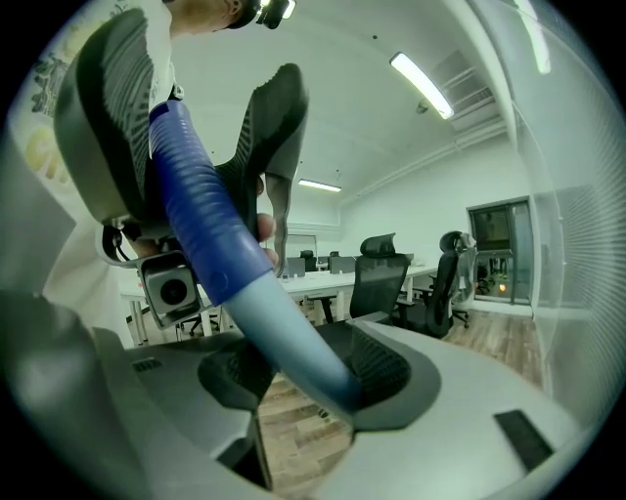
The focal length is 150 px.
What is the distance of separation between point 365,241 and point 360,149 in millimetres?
3270

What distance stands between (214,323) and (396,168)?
536.4 centimetres

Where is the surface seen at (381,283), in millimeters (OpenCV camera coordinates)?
(529, 268, 1088)

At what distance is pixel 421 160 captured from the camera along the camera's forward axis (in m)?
2.584

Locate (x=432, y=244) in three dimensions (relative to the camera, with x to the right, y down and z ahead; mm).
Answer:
(2646, -116, 2790)

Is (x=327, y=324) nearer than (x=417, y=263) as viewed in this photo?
Yes

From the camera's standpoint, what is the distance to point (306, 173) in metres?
4.410

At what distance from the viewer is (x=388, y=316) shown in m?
0.755

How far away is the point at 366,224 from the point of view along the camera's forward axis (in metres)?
4.677

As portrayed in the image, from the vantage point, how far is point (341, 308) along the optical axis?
1.589m

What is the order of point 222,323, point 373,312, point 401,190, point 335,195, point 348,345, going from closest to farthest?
point 348,345
point 373,312
point 222,323
point 401,190
point 335,195

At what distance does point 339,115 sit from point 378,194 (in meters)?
2.561

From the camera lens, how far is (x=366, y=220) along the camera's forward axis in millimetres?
4677

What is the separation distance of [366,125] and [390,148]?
3.448ft

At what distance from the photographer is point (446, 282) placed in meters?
1.154

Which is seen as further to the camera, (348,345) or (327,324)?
(327,324)

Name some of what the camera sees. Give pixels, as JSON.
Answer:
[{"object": "pale shaft", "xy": [285, 321]}]

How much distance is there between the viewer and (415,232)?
3190 mm
